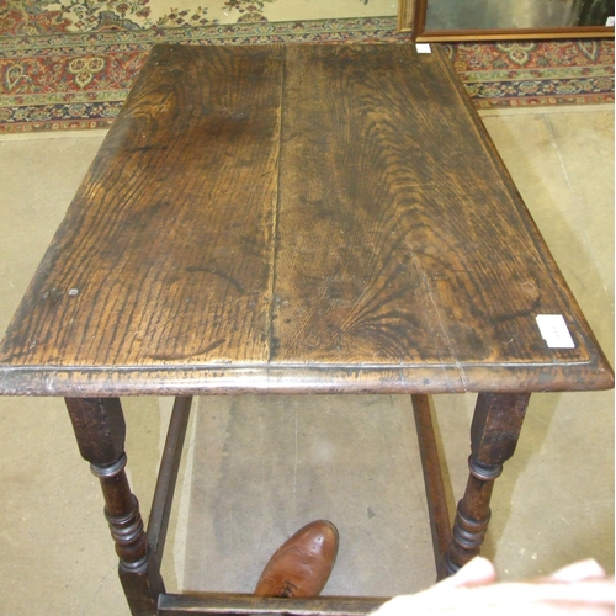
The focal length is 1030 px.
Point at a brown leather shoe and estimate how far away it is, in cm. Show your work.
Pixel: (301, 563)
Opposite edges: (256, 595), (336, 529)
Size in pixels = sqrt((336 - 256)**2 + (595 - 529)**2) = 104 px
Physical size ~ 17.5 cm
Depth = focal length * physical size / size in pixels = 1030 * 17.5 / 104 = 173.3 cm
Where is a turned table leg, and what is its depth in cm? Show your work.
Pixel: (484, 470)
Opposite edges: (455, 572), (506, 393)
Size in pixels = sqrt((506 - 455)**2 + (572 - 393)**2) = 186 px
Physical size ~ 25.7 cm
Depth = focal length * physical size / size in pixels = 1030 * 25.7 / 186 = 142.3 cm
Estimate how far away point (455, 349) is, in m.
1.290
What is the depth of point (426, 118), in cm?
168.7
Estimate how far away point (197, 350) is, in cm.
128.9
